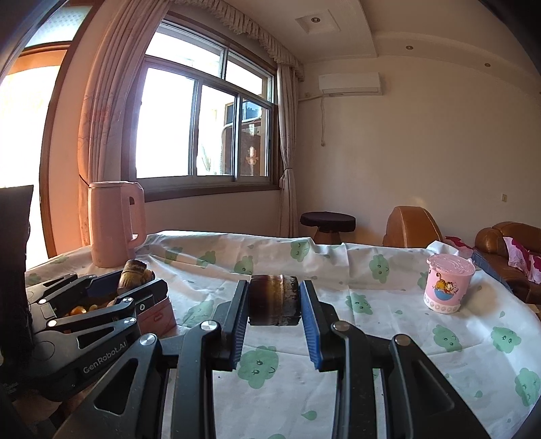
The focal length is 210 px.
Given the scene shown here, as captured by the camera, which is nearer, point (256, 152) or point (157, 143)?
point (157, 143)

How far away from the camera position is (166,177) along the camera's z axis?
1291 mm

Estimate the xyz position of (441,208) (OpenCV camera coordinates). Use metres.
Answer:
(1.921, -0.273, 1.778)

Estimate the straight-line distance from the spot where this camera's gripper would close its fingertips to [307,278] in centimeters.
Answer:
28.4

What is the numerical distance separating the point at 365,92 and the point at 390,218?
158.3 cm

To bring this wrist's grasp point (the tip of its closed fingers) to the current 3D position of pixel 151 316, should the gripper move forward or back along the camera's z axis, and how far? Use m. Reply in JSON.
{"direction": "forward", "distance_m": 0.086}

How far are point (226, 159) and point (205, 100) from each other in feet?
2.002

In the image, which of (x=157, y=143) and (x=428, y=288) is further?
(x=157, y=143)

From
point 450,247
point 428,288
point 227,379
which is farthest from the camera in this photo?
point 450,247

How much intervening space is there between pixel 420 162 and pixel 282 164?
5.444ft

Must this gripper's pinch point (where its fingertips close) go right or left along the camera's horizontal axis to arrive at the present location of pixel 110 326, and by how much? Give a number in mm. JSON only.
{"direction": "left", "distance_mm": 91}

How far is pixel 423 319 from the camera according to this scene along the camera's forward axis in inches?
9.88

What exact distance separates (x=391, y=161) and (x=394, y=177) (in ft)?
0.618

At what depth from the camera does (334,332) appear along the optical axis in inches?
2.90

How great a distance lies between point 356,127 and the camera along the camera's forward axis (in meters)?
2.129

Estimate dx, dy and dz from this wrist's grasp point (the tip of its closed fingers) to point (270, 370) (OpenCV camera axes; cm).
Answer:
(-0.4, 11.6, 6.5)

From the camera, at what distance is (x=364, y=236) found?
7.691 feet

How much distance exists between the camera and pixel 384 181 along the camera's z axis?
82.74 inches

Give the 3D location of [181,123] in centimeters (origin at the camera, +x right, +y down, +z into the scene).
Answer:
(-70.9, -85.5, 134.1)

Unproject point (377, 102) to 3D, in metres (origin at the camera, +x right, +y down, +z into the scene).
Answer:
(1.265, -1.576, 1.899)

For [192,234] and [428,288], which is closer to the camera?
[428,288]

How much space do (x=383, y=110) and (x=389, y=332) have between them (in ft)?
8.443

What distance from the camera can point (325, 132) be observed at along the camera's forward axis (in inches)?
92.09

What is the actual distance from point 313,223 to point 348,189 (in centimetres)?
70.7

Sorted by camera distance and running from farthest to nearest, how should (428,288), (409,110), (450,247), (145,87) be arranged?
(409,110), (145,87), (450,247), (428,288)

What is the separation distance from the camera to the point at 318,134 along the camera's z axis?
2.387 m

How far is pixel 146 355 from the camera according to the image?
5.5 cm
